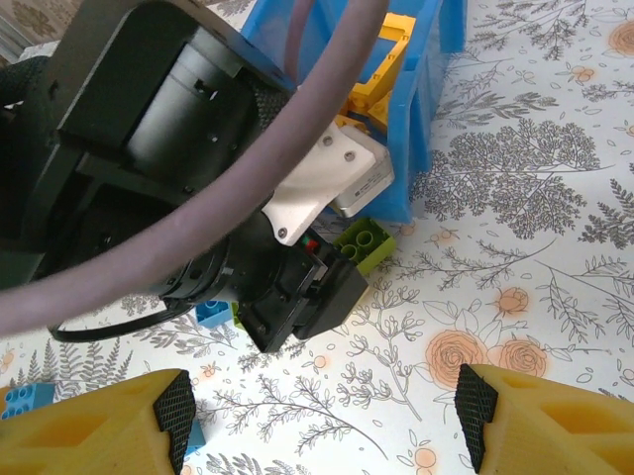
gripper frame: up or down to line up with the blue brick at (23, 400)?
down
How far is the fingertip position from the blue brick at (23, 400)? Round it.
38 cm
